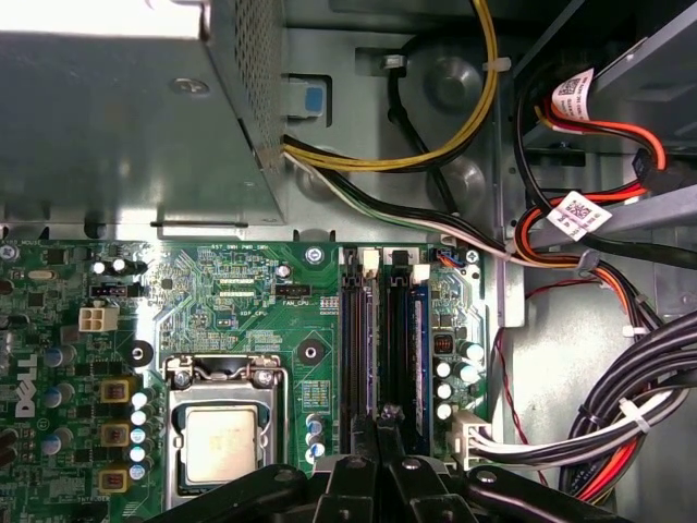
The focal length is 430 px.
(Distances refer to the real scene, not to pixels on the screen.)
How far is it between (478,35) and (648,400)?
0.182m

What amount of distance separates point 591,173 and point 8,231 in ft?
0.917

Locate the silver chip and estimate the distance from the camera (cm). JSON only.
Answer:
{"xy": [223, 446], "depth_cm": 18.3}

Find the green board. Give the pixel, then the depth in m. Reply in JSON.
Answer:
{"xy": [230, 294], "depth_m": 0.193}

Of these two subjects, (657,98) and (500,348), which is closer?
(657,98)

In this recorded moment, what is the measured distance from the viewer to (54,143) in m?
0.094

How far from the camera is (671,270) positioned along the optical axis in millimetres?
161

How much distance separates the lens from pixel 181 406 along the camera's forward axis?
0.183 m

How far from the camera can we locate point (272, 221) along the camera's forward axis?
193mm

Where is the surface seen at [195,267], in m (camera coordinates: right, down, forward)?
(-0.069, 0.001, 0.193)

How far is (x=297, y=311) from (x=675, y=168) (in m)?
0.148

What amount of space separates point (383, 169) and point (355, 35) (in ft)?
0.287

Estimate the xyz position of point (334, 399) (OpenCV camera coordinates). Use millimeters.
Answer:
(-6, 60, 193)

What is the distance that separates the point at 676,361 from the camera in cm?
14.3

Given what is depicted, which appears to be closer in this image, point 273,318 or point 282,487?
point 282,487

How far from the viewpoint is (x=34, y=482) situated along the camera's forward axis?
7.12 inches

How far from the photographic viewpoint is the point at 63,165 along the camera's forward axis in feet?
0.360

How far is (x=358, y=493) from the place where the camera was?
0.091 m
